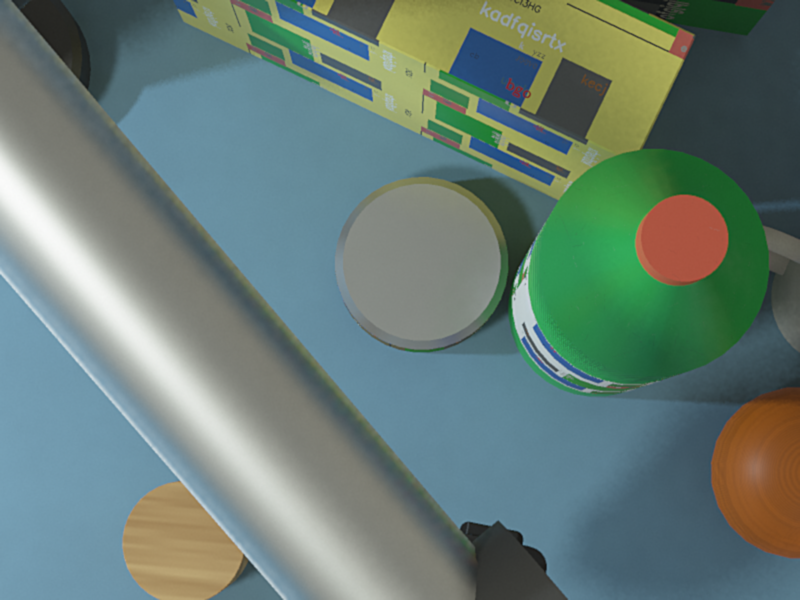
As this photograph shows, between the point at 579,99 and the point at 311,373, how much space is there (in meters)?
0.29

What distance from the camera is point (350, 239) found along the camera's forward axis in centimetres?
94.1

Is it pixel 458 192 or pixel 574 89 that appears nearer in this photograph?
pixel 574 89

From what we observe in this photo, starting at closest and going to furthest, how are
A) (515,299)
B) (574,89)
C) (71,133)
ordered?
1. (71,133)
2. (574,89)
3. (515,299)

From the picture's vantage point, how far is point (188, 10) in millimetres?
947

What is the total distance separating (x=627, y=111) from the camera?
0.80 meters

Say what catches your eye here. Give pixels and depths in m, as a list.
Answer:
- cylinder (179,547): 0.917 m

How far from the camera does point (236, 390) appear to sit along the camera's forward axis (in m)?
0.54

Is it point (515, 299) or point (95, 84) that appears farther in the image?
point (95, 84)

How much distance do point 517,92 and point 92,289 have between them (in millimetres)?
317

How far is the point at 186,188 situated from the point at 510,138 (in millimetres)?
189

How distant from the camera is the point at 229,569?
91.6 cm

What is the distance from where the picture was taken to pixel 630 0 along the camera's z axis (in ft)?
3.13

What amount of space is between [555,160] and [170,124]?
0.22 metres

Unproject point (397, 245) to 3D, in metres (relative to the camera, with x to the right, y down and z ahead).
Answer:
(-0.001, -0.027, 0.941)

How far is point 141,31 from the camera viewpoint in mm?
986

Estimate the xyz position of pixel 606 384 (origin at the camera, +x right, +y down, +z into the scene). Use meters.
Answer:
(0.090, 0.037, 0.837)

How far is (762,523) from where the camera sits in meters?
0.90
